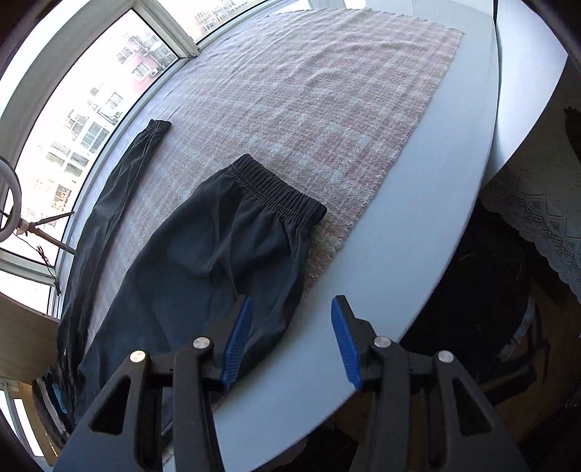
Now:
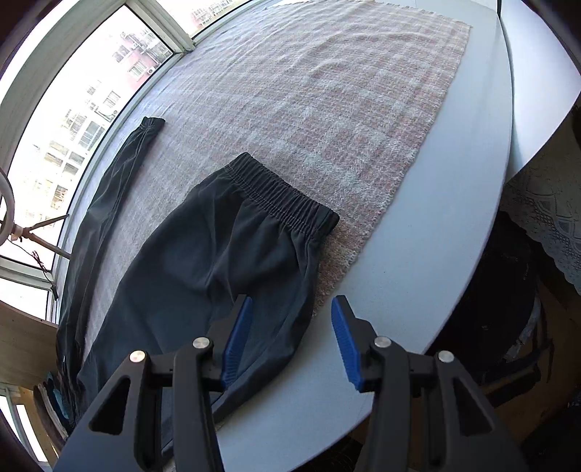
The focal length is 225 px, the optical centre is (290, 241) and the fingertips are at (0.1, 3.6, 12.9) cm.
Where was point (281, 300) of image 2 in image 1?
[274, 281]
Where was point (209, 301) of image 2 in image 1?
[211, 284]
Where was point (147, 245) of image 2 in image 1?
[154, 237]
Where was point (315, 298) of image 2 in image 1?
[305, 280]
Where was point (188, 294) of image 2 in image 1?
[192, 279]
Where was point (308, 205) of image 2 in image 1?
[300, 198]
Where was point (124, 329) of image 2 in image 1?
[128, 317]
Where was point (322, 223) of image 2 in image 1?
[311, 213]
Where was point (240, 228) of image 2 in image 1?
[240, 218]
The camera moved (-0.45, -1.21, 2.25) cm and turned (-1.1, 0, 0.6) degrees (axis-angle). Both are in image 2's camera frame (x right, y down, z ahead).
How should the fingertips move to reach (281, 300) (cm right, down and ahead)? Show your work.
In image 1: (274, 281)
Lens distortion: small
Without the rotation = (274, 281) rotated by (1.1, 0, -0.6) degrees = (274, 277)
Shift in y = 277 − 300 = -23 px
Pixels from centre = 277 − 241 = 36 px
Depth = (focal length × move down − pixels from centre × move ahead) ÷ shift = (225 × (-1.21) − 36 × 2.25) ÷ (-23) = (-272.25 − 81) ÷ (-23) = -353.25 ÷ (-23) = 15.4 cm
Right of the camera = (x − centre x) × depth ÷ focal length = (281 − 290) × 15.4 ÷ 225 = -0.6 cm
Down from the camera = (y − centre y) × depth ÷ focal length = (300 − 241) × 15.4 ÷ 225 = 4.0 cm
Offset = (right, down, depth) − fingertips = (-0.6, 4.0, 15.4) − (0.1, 3.6, 12.9) = (-0.7, 0.4, 2.5) cm
Would closing now pinch that exact spot? no
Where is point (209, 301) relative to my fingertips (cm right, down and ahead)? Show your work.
In image 1: (211, 284)
Lens distortion: small
Without the rotation = (211, 284) rotated by (1.1, 0, -0.6) degrees = (212, 280)
Shift in y = 280 − 301 = -21 px
Pixels from centre = 280 − 241 = 39 px
Depth = (focal length × move down − pixels from centre × move ahead) ÷ shift = (225 × (-1.21) − 39 × 2.25) ÷ (-21) = (-272.25 − 87.75) ÷ (-21) = -360 ÷ (-21) = 17.1 cm
Right of the camera ≈ -6.7 cm
Down from the camera ≈ 4.9 cm
Offset = (right, down, depth) − fingertips = (-6.7, 4.9, 17.1) − (0.1, 3.6, 12.9) = (-6.8, 1.3, 4.2) cm
Would closing now pinch that exact spot? no
